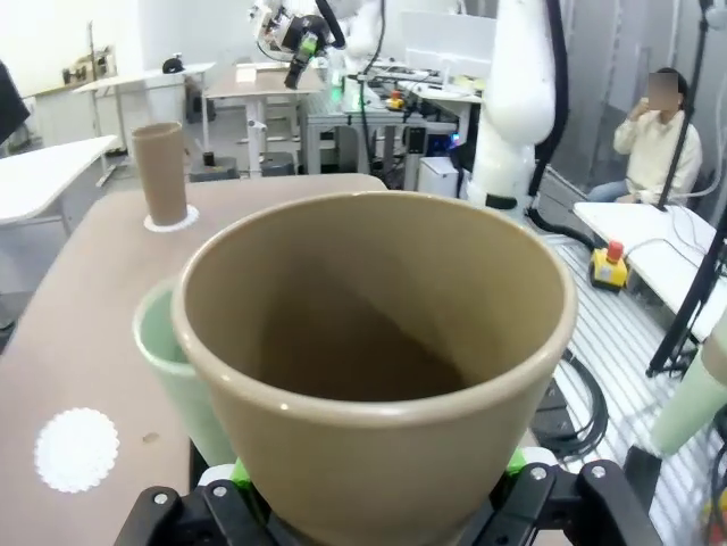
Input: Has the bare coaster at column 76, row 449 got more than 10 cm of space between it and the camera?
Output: yes
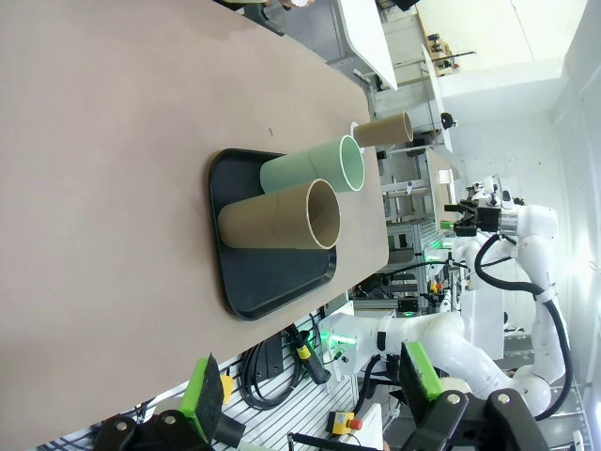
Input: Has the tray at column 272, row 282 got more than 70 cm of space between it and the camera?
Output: no
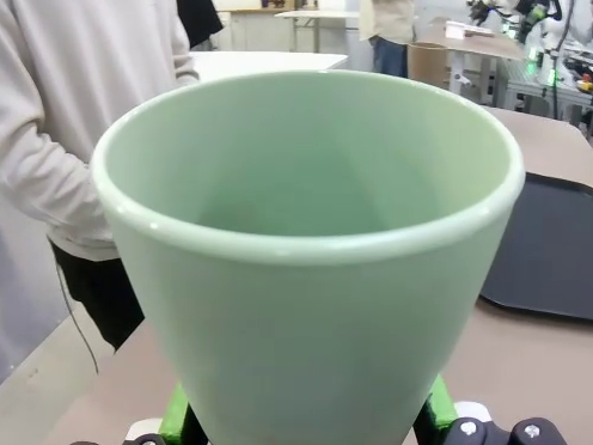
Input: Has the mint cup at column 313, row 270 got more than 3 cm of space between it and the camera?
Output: yes
